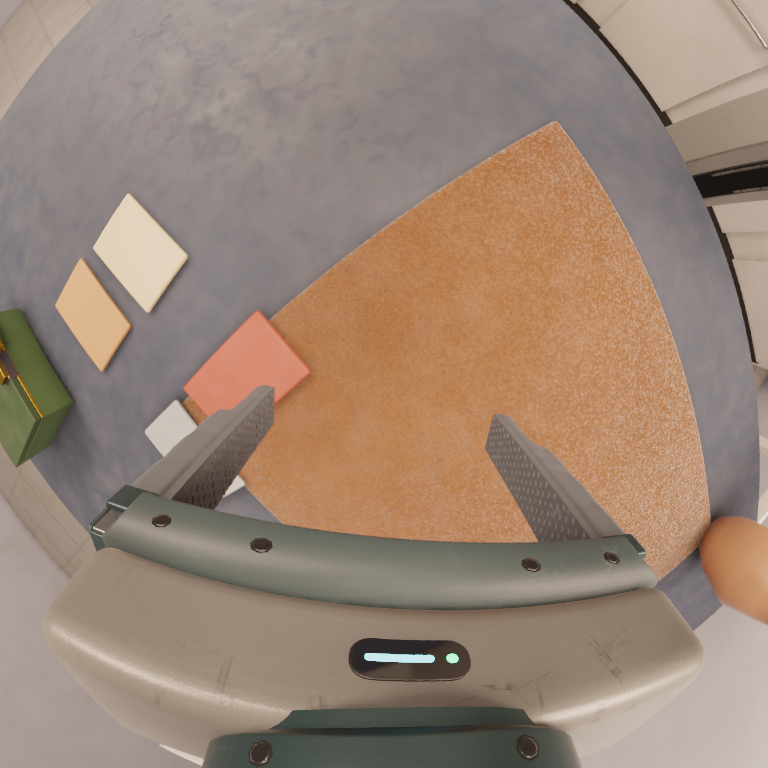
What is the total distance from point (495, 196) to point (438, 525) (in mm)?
414

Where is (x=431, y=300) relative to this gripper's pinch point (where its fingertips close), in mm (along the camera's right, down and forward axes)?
(51, -110, 167)

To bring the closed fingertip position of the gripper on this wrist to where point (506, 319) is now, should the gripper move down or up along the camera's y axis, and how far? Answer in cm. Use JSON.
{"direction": "up", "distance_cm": 9.3}

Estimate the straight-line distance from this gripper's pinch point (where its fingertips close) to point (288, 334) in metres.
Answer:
0.22

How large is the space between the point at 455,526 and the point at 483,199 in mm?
410

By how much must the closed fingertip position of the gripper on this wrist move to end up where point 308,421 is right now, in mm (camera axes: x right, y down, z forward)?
(-87, 23, 201)

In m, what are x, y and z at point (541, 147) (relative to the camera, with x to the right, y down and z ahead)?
(0.183, -0.275, 0.325)

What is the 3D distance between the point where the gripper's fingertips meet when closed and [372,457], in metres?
0.23

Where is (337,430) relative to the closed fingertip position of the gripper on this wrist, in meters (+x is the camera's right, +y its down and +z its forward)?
(-0.054, 0.033, 0.205)

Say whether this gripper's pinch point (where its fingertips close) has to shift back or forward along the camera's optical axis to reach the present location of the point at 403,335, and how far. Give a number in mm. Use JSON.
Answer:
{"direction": "forward", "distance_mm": 177}

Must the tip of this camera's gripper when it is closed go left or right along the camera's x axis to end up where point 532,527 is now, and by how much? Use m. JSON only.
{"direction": "right", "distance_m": 0.063}

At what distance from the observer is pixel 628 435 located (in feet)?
1.40

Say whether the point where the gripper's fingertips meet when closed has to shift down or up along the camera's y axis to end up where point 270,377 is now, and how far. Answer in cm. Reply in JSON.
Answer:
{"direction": "up", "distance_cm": 2.8}

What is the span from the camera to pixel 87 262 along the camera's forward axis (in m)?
0.35

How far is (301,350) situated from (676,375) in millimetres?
522

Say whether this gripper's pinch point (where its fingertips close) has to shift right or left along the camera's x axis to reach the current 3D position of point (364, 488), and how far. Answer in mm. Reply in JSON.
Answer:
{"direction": "left", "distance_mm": 24}

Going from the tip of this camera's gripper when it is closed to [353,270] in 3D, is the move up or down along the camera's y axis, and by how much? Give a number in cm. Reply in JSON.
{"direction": "up", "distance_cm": 14.0}

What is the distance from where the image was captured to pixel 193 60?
285 millimetres

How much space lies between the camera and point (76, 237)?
1.126 ft

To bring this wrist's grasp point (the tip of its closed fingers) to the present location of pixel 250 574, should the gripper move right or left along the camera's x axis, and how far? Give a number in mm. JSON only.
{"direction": "left", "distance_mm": 24}
